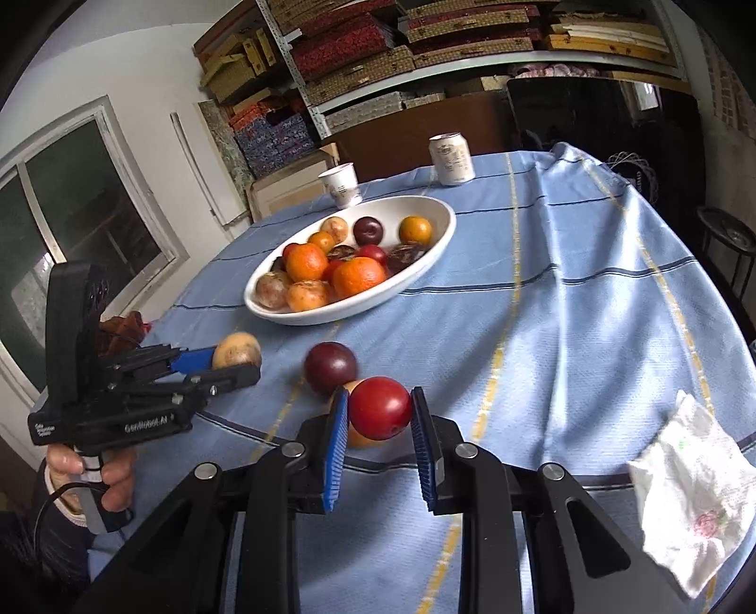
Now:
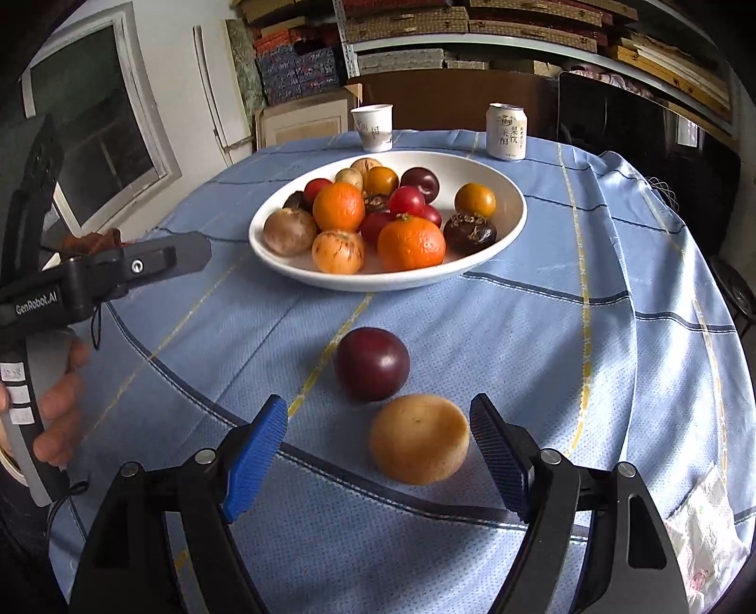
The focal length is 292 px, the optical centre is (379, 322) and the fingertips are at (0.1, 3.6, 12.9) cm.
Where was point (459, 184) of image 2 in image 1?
[399, 221]
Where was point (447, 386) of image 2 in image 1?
[392, 377]
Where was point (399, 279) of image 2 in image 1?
[347, 305]
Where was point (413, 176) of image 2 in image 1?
[360, 225]
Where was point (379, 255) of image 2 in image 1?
[336, 292]
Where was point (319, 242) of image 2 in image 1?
[290, 291]
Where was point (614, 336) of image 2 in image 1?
[534, 304]
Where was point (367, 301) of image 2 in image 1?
[335, 329]
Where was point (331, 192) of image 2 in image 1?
[295, 253]
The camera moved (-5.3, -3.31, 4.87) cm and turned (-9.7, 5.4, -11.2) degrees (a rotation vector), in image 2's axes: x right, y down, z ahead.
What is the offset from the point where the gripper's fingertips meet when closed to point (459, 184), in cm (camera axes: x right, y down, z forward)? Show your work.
Same point in image 1: (399, 221)
Lens distortion: too large to triangulate
Depth ≈ 29.2 cm
Right of the camera ≈ 9.0 cm
Down from the camera ≈ -15.4 cm
Offset = (right, down, depth) - fingertips = (9.0, -15.4, 29.2) - (0.1, 3.6, 12.9) = (8.9, -19.0, 16.3) cm
Between the fingers? no
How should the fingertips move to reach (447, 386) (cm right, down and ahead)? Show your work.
Same point in image 1: (392, 377)
Lens distortion: small
Corrected for the turn = (392, 377) rotated by (9.7, -5.4, 11.2) degrees = (359, 326)
Shift in x = 359 - 447 = -88 px
Pixels from centre = 359 - 379 = -20 px
Depth = (focal length × move right - pixels from centre × move ahead) / shift = (292 × (-5.3) - (-20) × 4.87) / (-88) = (-1547.6 - (-97.4)) / (-88) = -1450.2 / (-88) = 16.5 cm
Right of the camera ≈ 4.0 cm
Down from the camera ≈ 3.8 cm
Offset = (right, down, depth) - fingertips = (4.0, 3.8, 16.5) - (0.1, 3.6, 12.9) = (3.9, 0.2, 3.6) cm
Between the fingers? no
